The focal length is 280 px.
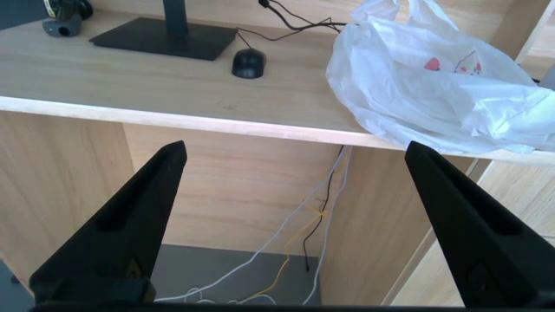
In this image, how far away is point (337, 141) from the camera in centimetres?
33.3

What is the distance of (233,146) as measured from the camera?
0.894m

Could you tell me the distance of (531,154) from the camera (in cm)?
33.5

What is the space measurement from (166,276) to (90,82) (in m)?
0.942

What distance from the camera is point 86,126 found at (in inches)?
26.83

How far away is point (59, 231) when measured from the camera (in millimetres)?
648

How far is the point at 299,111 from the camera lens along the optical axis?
1.159 feet

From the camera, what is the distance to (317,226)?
3.460ft

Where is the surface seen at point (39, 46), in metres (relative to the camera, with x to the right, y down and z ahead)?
(-0.380, -0.188, 0.447)

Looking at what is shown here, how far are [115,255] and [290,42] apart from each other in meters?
0.593

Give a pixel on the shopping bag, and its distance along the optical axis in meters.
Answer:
(434, 78), 0.249 meters

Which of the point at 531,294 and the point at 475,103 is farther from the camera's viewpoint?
the point at 475,103

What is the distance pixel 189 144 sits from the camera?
902 mm

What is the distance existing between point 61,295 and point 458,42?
0.540 metres

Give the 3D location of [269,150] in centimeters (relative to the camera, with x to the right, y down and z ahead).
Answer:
(-2.5, -4.0, 89.5)

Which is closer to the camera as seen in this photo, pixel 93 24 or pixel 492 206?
pixel 492 206

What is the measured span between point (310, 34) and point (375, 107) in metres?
0.436

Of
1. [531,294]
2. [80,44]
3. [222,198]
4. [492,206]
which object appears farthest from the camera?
[222,198]
